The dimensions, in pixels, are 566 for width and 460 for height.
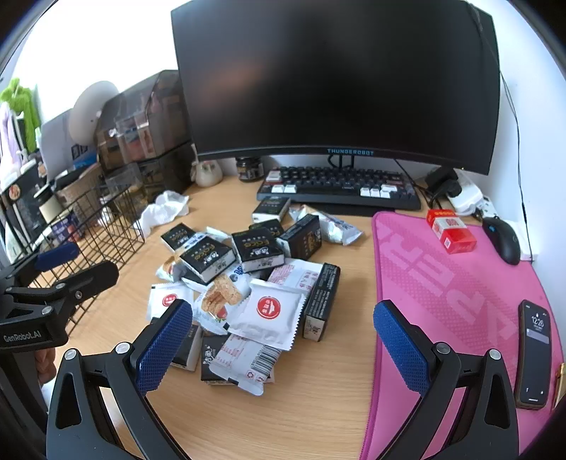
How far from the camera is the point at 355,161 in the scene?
0.441 metres

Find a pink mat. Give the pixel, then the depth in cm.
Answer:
(453, 304), 18.8 cm

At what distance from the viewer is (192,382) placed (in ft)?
0.538

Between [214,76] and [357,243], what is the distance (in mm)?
342

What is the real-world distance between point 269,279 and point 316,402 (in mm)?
136

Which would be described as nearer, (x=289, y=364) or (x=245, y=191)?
(x=289, y=364)

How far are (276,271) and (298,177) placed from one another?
0.247m

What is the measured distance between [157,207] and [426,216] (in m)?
0.515

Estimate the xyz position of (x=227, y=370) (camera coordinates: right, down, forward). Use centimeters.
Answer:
(-4.5, 10.9, 15.2)

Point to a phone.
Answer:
[534,354]

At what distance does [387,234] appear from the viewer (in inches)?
11.79

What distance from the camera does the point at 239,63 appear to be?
0.246m

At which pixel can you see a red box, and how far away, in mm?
[451, 235], 247 mm

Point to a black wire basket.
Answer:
(106, 226)

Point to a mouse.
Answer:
(504,239)

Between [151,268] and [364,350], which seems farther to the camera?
[151,268]

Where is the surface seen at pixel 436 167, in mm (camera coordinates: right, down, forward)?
(356, -164, 391)

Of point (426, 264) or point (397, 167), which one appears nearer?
point (426, 264)

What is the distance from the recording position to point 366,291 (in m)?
0.233

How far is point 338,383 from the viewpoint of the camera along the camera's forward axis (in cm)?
15.7

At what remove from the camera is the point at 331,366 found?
0.562 ft

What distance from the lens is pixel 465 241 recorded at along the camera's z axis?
0.235 meters
